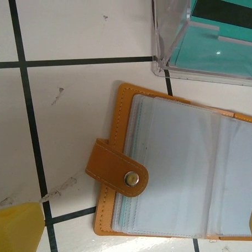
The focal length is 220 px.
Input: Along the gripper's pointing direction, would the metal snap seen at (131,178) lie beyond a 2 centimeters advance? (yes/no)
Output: yes
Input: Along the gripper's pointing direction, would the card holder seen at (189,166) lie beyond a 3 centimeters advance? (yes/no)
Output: yes
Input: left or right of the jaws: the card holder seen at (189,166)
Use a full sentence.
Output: To center on the card holder seen at (189,166), the arm must translate right.
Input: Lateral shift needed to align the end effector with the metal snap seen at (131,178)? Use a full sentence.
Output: Relative to the jaws, the side-to-side position of the metal snap seen at (131,178) is 0.9 centimeters to the left.
